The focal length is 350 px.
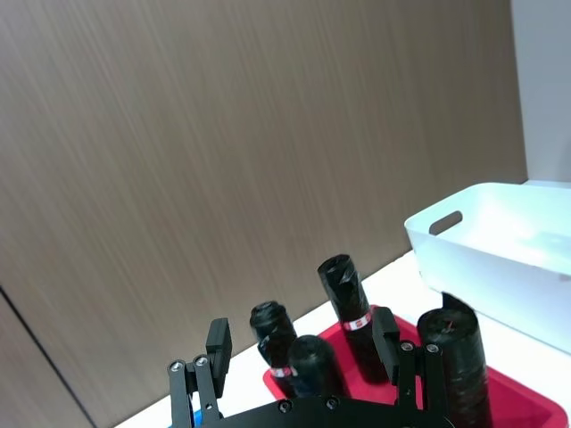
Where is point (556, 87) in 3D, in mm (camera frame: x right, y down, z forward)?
(543, -246, 702)

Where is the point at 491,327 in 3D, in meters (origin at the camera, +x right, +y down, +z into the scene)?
(0.270, 0.156, 0.461)

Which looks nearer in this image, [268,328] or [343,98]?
[268,328]

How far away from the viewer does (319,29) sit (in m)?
0.551

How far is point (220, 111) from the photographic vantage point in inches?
19.92

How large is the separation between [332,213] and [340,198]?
30 millimetres

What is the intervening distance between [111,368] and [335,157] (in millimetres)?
465

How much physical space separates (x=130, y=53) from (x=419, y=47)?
49.3 centimetres

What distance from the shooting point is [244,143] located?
1.731 feet

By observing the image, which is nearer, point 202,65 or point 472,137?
point 202,65

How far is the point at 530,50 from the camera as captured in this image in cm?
71.7

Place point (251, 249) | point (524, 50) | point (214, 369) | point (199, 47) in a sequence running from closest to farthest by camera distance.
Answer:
point (214, 369), point (199, 47), point (251, 249), point (524, 50)

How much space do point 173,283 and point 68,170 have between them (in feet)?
0.672

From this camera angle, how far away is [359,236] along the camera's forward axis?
2.115ft

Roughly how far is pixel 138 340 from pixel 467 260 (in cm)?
46.5

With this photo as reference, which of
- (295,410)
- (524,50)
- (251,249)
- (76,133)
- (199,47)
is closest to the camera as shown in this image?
(295,410)

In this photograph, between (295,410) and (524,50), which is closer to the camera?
(295,410)

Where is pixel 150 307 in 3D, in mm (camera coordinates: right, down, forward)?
(-196, 140, 501)

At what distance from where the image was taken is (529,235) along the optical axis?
57.3cm

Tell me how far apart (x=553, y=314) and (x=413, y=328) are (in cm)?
14.8

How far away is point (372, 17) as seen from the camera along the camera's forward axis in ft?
1.928

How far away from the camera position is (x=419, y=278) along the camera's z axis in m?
0.608

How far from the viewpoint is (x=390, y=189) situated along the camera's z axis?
659 mm
